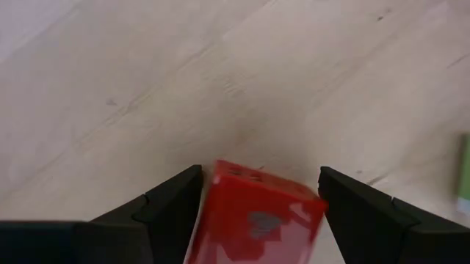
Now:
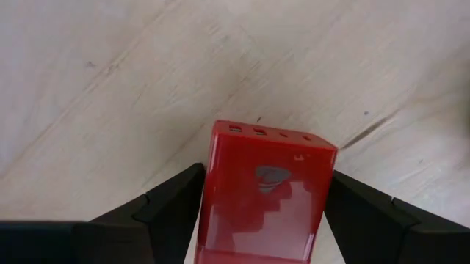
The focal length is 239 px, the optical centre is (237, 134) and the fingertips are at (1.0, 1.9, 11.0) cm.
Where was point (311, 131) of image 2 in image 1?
[307, 183]
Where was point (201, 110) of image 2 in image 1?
[208, 153]
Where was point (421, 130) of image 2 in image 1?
[411, 191]
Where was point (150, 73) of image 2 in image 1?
[165, 116]
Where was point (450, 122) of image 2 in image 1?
[437, 187]
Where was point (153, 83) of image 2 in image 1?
[167, 125]
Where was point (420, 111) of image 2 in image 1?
[409, 175]
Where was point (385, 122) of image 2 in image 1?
[377, 181]
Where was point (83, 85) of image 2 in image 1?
[102, 119]
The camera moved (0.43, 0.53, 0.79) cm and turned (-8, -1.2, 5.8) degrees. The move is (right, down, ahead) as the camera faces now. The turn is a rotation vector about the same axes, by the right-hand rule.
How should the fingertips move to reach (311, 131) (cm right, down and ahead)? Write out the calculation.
In image 1: (307, 183)
Lens distortion: small
Without the rotation = (307, 183) rotated by (8, 1.2, -5.8) degrees = (314, 142)
Parallax in y = 142 - 131 = 11 px
Pixels from centre = 142 - 134 = 8 px
Depth = (focal length * move down - pixels from centre * move ahead) / parallax = (239 * 0.53 - 8 * 0.79) / 11 = (126.67 - 6.32) / 11 = 120.35 / 11 = 10.9 cm
Right of the camera = (x - centre x) * depth / focal length = (311 - 237) * 10.9 / 239 = 3.4 cm
Down from the camera = (y - centre y) * depth / focal length = (131 - 134) * 10.9 / 239 = -0.1 cm
From the fingertips = (right, down, depth) - fingertips = (3.4, -0.1, 10.9) - (1.0, 1.9, 11.0) = (2.4, -2.0, -0.1) cm
Would the fingertips close on that exact spot? no
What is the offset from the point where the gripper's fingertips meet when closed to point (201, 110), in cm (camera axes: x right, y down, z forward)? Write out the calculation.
In image 1: (208, 153)
Lens distortion: small
Without the rotation = (208, 153) rotated by (8, 1.2, -5.8) degrees = (213, 122)
Parallax in x = 213 - 201 = 12 px
Pixels from centre = 213 - 237 = -24 px
Depth = (focal length * move right - pixels from centre * move ahead) / parallax = (239 * 0.43 - (-24) * 0.79) / 12 = (102.77 - (-18.96)) / 12 = 121.73 / 12 = 10.1 cm
Right of the camera = (x - centre x) * depth / focal length = (201 - 237) * 10.1 / 239 = -1.5 cm
Down from the camera = (y - centre y) * depth / focal length = (110 - 134) * 10.1 / 239 = -1.0 cm
From the fingertips = (right, down, depth) - fingertips = (-1.5, -1.0, 10.1) - (1.0, 1.9, 11.0) = (-2.5, -2.9, -0.9) cm
Would the fingertips close on that exact spot? no
